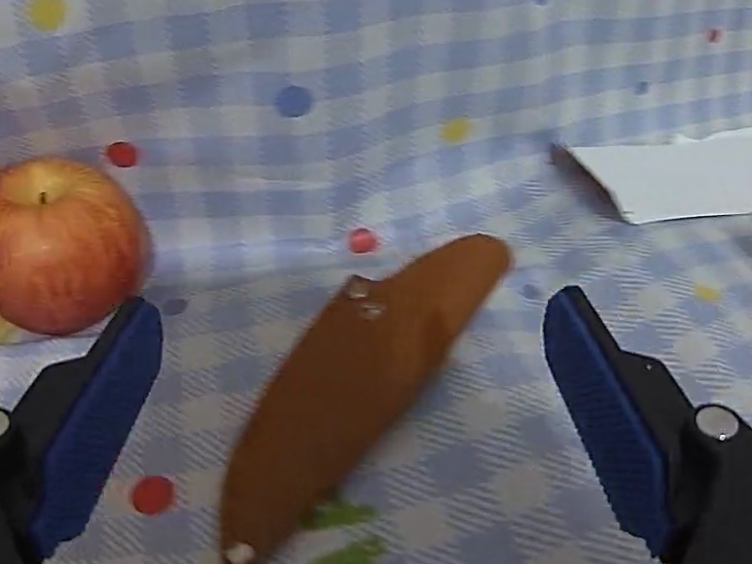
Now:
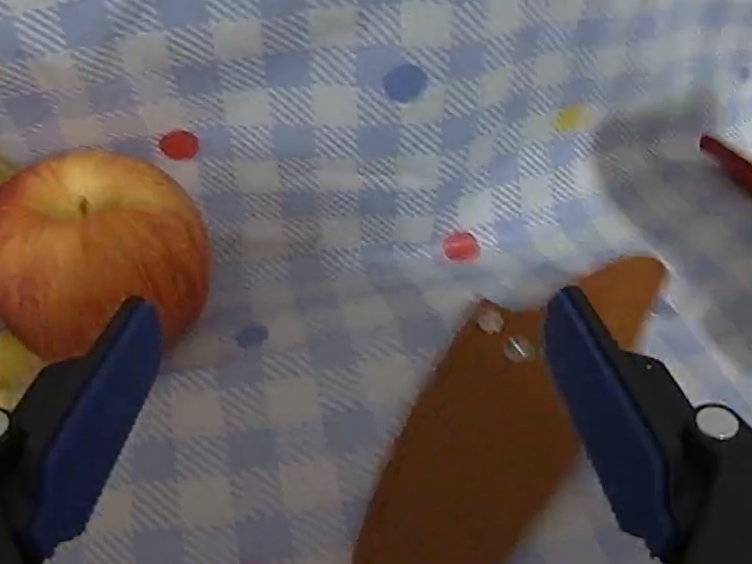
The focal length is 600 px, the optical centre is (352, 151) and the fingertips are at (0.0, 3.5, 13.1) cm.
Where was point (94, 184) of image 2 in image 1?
[54, 183]
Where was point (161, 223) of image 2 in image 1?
[108, 216]
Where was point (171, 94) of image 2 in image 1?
[111, 112]
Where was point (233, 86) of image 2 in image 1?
[159, 105]
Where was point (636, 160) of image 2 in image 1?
[528, 166]
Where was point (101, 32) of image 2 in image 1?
[56, 63]
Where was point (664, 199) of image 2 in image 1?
[550, 199]
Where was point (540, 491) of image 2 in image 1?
[381, 424]
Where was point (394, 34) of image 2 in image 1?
[281, 61]
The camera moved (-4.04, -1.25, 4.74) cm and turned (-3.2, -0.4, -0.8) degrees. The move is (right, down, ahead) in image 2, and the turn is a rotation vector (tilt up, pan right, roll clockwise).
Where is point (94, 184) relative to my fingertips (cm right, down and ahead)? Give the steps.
In image 1: (54, 183)
Lens distortion: large, but it mostly cancels out here
With the camera's turn undone = (54, 183) rotated by (3.2, 0.4, 0.8) degrees = (59, 145)
Disparity in y = 145 - 184 = -39 px
Pixels from centre = 145 - 151 = -6 px
Depth = (focal length * move down - pixels from centre * move ahead) / disparity = (600 * (-1.25) - (-6) * 4.74) / (-39) = (-750 - (-28.44)) / (-39) = -721.56 / (-39) = 18.5 cm
Right of the camera ≈ -8.5 cm
Down from the camera ≈ 1.1 cm
From the fingertips = (right, down, depth) - fingertips = (-8.5, 1.1, 18.5) - (0.0, 3.5, 13.1) = (-8.5, -2.4, 5.4) cm
Would the fingertips close on that exact spot? no
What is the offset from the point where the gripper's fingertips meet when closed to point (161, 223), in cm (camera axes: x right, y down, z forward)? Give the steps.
In image 1: (108, 216)
Lens distortion: too large to triangulate
Estimated depth ≈ 18.5 cm
Right of the camera ≈ -6.1 cm
Down from the camera ≈ 2.3 cm
From the fingertips = (right, down, depth) - fingertips = (-6.1, 2.3, 18.5) - (0.0, 3.5, 13.1) = (-6.1, -1.2, 5.4) cm
Would the fingertips close on that exact spot? no
